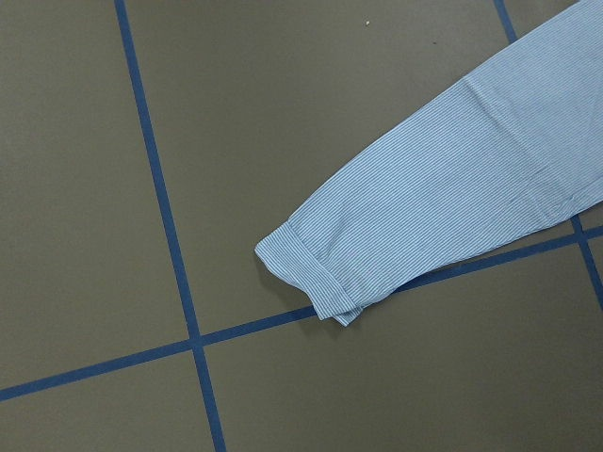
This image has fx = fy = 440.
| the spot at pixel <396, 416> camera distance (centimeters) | 41.7 |
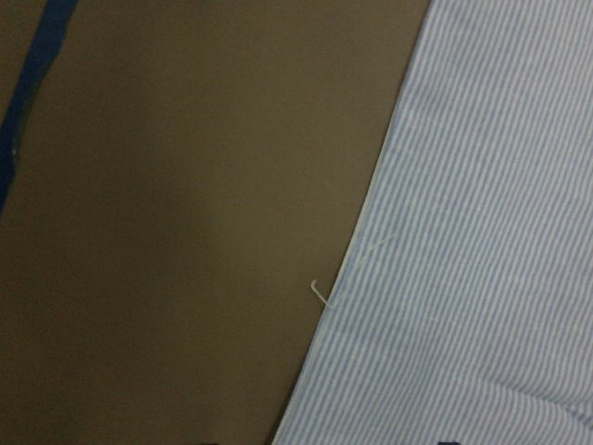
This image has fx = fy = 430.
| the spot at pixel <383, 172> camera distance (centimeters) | 16.4 |
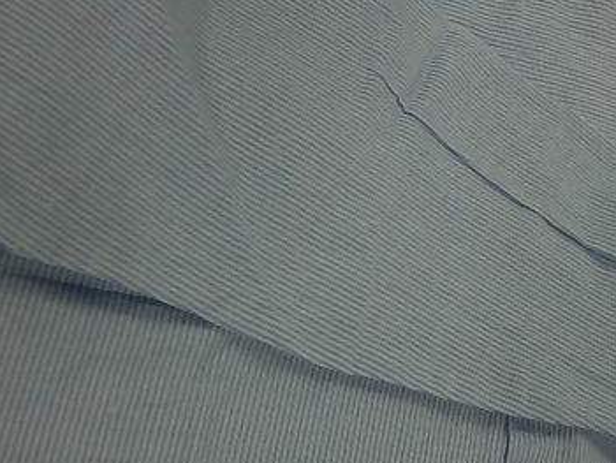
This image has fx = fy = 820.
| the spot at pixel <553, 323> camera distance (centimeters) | 37.1 |
